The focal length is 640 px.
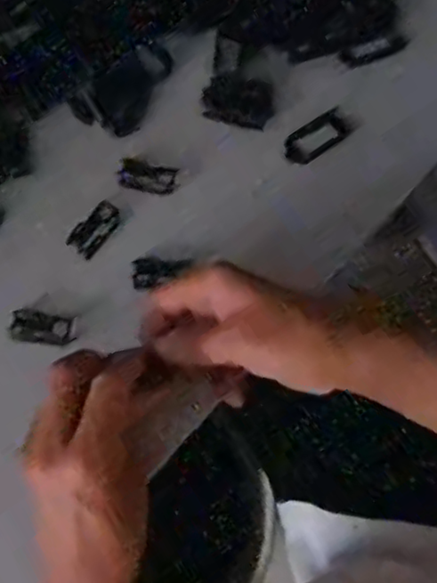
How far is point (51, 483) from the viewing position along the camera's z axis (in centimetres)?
30.5

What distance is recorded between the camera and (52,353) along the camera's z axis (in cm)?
42.0

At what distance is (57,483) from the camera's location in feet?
0.999

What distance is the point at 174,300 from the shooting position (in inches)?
14.47

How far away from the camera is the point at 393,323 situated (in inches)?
15.43

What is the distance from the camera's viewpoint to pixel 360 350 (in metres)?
0.395

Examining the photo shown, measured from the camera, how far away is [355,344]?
397 millimetres

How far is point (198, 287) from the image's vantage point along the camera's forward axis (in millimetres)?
368

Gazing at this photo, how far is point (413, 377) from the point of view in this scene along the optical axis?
15.37 inches
